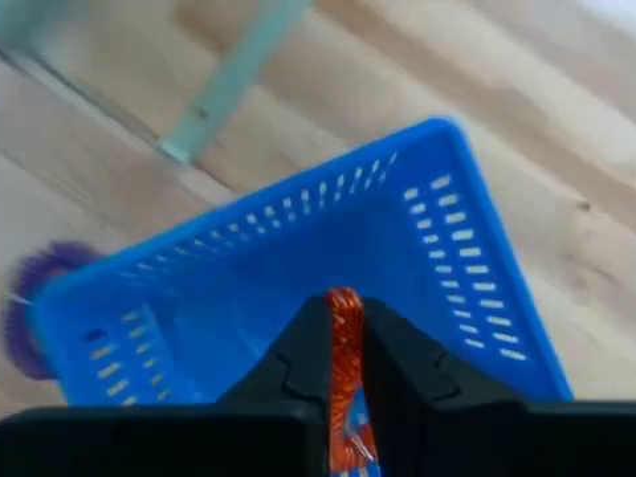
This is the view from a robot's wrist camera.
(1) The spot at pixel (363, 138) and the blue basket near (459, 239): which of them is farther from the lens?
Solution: spot at pixel (363, 138)
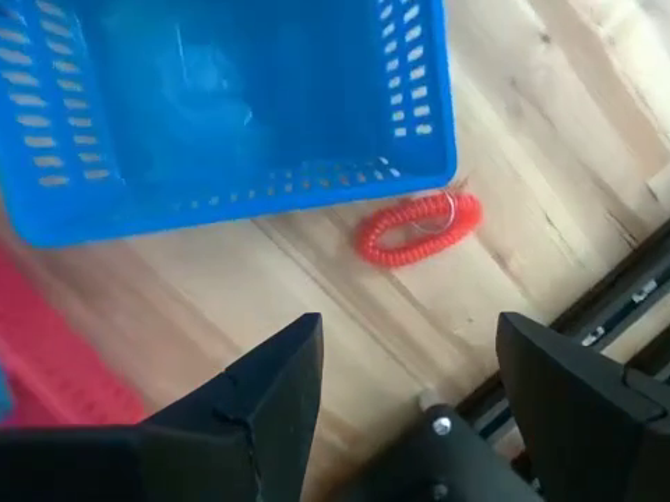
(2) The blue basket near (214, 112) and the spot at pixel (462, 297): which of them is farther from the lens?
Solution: spot at pixel (462, 297)
